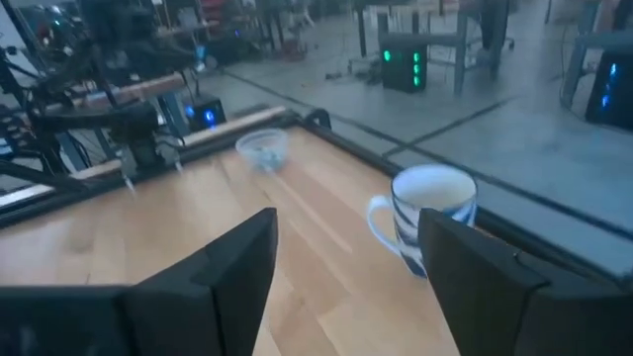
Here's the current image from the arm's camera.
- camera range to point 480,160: 239 cm
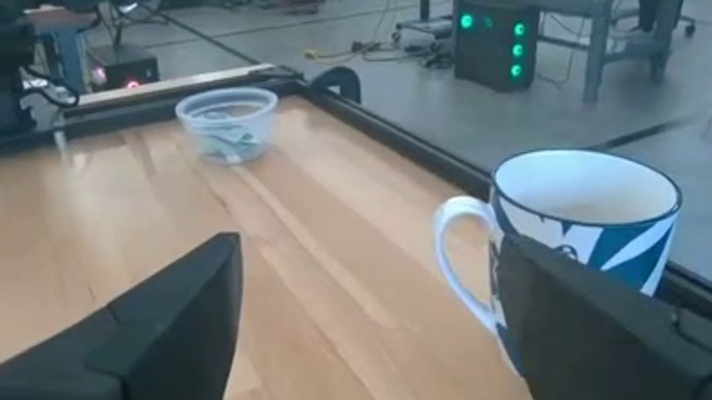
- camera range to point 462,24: 379 cm
